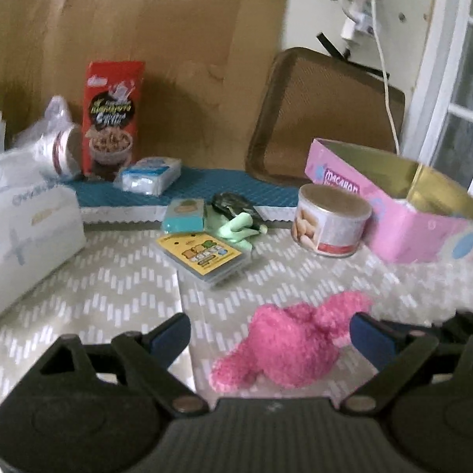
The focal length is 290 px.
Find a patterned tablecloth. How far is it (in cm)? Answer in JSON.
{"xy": [110, 293], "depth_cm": 20.8}
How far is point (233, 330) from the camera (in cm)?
20.9
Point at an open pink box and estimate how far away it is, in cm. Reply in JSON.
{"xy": [439, 222], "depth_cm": 31.5}
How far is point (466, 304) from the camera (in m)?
0.293
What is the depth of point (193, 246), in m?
0.259
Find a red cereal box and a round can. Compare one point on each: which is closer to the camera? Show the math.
Red cereal box: at (112, 117), depth: about 34.2 cm
Round can: at (331, 222), depth: about 29.7 cm
Compare the depths: 29.7 < 34.2
Closer to the camera: round can
